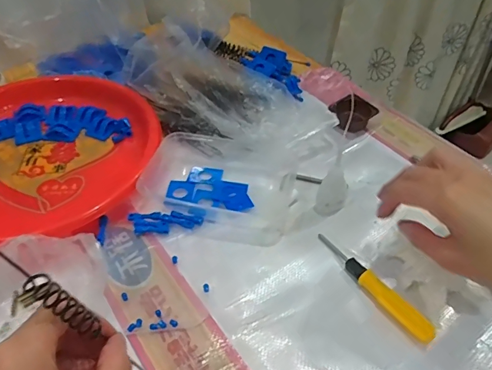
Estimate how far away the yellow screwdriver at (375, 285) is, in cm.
40.8
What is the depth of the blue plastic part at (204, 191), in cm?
50.0
